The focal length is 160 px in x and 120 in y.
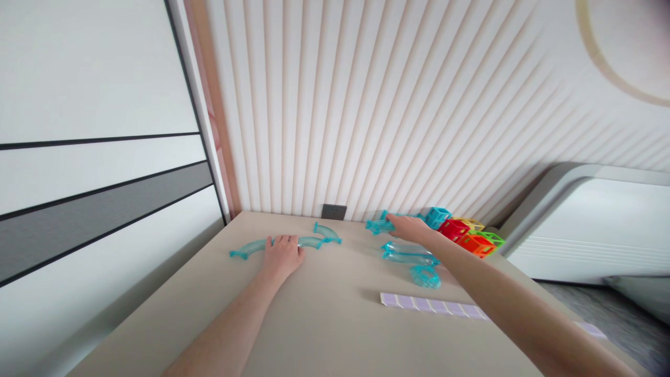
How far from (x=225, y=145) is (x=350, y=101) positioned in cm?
39.7

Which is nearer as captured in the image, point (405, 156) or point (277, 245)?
point (277, 245)

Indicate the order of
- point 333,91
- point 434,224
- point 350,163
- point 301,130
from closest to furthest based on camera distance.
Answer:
point 333,91 < point 301,130 < point 350,163 < point 434,224

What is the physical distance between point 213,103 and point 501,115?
735 millimetres

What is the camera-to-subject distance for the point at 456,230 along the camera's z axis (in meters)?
0.501

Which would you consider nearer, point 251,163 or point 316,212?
point 251,163

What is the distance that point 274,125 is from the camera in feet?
1.478

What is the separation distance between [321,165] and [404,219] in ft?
1.034

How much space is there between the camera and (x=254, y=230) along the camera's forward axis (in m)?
0.530

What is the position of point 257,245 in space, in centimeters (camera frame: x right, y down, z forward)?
(-20.1, 22.8, 44.7)

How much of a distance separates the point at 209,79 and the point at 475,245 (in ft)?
2.804

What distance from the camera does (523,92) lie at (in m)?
0.377

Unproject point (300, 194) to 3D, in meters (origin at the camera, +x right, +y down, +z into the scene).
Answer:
(-0.110, 0.053, 0.592)

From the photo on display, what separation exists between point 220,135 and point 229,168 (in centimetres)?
13.7

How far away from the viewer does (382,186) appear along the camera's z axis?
55.7cm

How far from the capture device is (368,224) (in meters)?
0.502

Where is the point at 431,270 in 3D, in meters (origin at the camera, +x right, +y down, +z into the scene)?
(0.273, 0.310, 0.437)

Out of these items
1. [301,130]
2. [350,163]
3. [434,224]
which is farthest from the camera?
[434,224]

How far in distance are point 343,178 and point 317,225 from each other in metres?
0.240

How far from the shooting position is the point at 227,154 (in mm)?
512

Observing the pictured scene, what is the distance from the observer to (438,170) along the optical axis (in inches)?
20.02

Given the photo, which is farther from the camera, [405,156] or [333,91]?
[405,156]

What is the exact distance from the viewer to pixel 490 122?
16.52 inches
